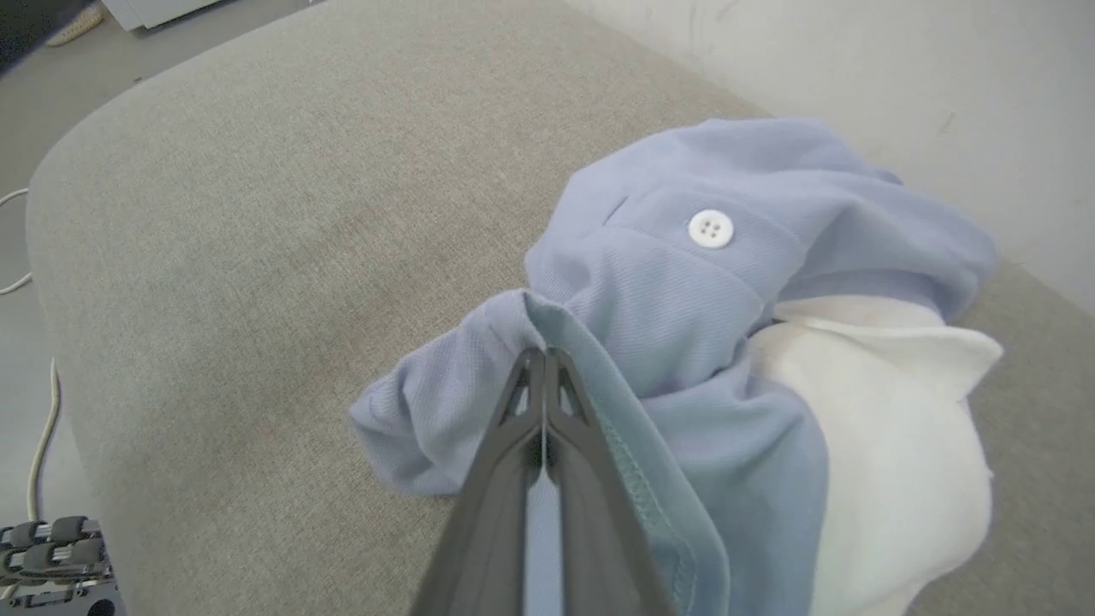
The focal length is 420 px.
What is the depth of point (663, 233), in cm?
12.7
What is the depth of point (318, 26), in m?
0.388
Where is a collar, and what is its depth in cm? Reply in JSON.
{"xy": [882, 429], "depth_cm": 13.0}
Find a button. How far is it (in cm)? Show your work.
Pixel: (711, 229)
Endpoints: (689, 229), (733, 229)
Span in the image = 733 - 689 = 44 px
Physical span ≈ 1.3 cm
Distance = focal length * physical span / span in the image = 420 * 1.3 / 44 = 12.4 cm
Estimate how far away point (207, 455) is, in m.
0.188
